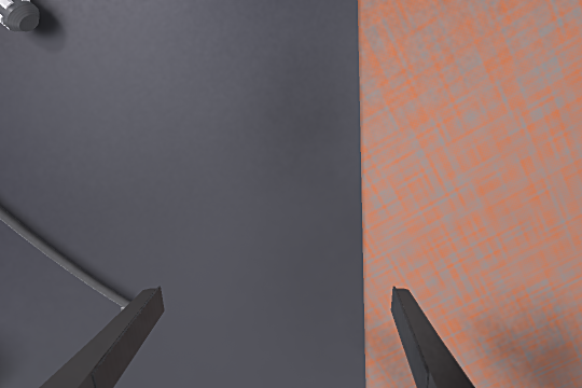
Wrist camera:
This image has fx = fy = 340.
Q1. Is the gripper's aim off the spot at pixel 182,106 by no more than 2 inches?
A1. Nope

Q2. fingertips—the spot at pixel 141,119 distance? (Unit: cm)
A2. 13.4 centimetres

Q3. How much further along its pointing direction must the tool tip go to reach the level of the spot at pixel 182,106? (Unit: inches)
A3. 4.0 inches

